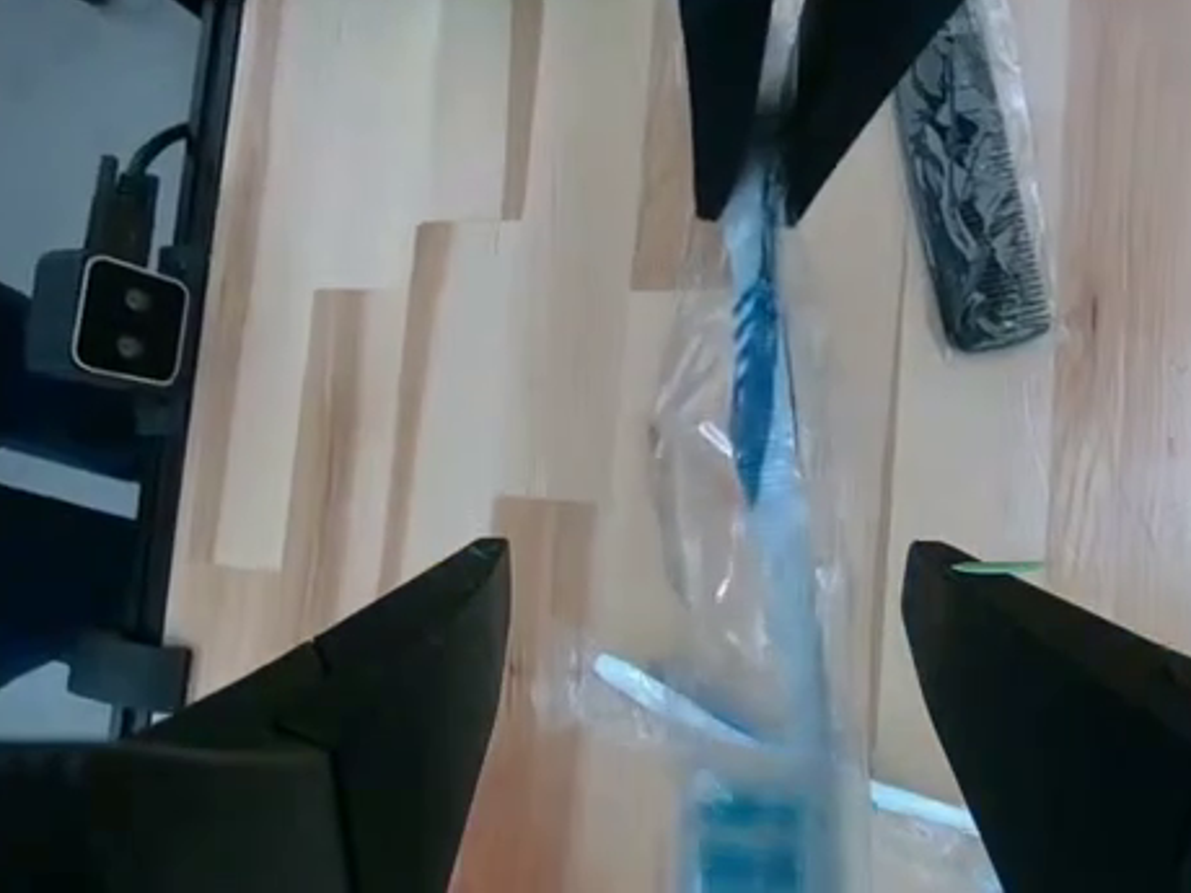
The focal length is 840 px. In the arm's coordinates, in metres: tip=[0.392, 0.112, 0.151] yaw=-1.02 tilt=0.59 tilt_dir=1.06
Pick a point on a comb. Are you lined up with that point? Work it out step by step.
Comb: at (977, 234)
Going straight down, the gripper lands at: (822, 565)
Error right in the picture ≈ 0.049 m
Error up in the picture ≈ 0.100 m
Picture right, in the arm's axes = (cos(yaw), sin(yaw)) = (cos(-1.02), sin(-1.02)) = (0.523, -0.852)
Picture up, in the arm's axes = (-sin(yaw), cos(yaw)) = (0.852, 0.523)
Move = error right × picture right + error up × picture up = 0.049 × (0.523, -0.852) + 0.100 × (0.852, 0.523) = (0.111, 0.011) m
Target = tip + move = (0.392, 0.112) + (0.111, 0.011) = (0.503, 0.123) m
Distance to move = √(0.111² + 0.011²) = 0.112 m
Lined up (within 0.02 m)? 0.112 ≥ 0.02, so no
